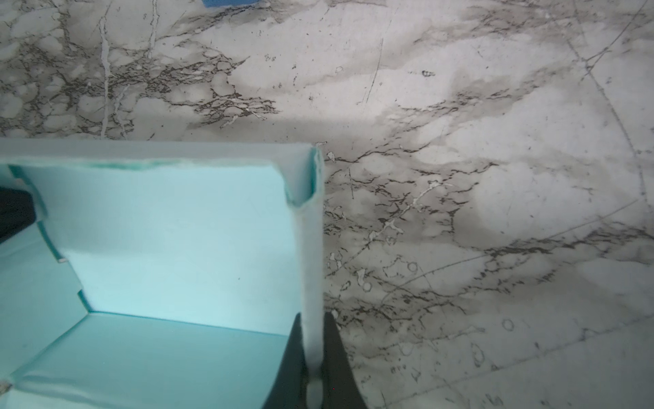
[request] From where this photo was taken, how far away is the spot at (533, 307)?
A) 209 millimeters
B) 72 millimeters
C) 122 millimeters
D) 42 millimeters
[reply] C)
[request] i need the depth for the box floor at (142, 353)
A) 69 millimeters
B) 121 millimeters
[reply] B)
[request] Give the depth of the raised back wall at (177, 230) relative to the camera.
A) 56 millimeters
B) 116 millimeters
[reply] B)
